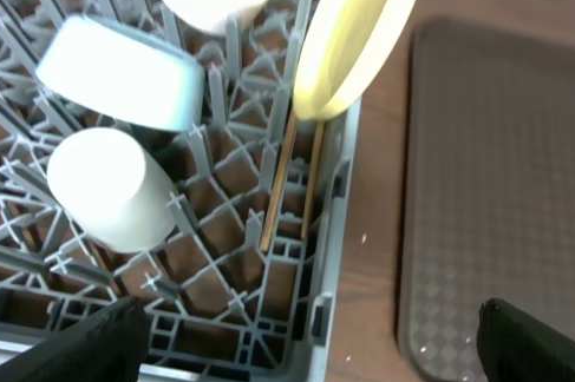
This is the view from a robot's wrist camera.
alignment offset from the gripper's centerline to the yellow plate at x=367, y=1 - 4.9cm right / 7.0cm up
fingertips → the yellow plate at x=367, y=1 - 29.7cm
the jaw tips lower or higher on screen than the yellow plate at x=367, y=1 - lower
